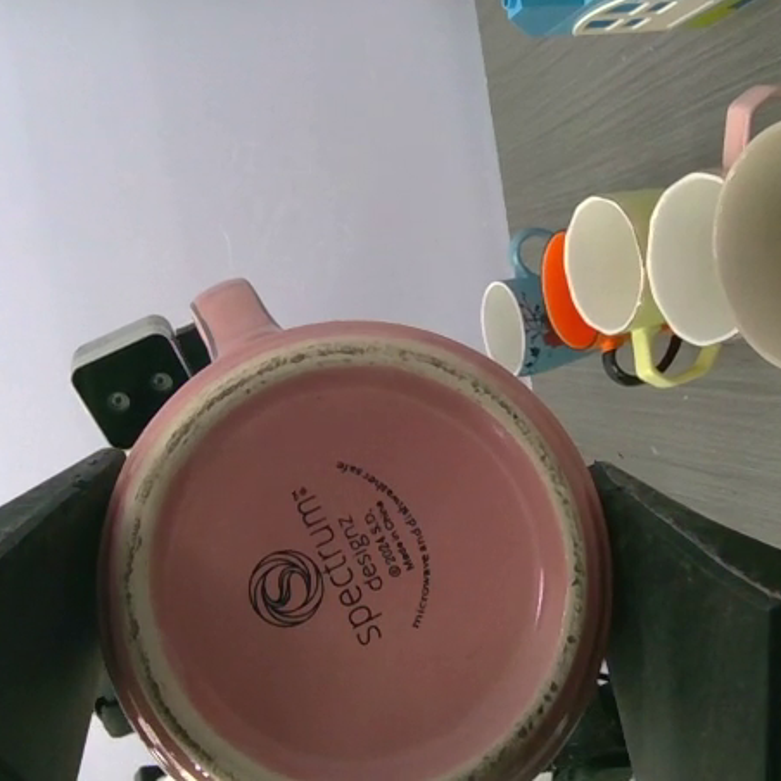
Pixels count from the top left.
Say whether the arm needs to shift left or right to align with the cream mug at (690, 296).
Right

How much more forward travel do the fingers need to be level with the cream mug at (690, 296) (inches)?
7.5 inches

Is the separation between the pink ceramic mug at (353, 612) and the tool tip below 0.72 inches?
Nope

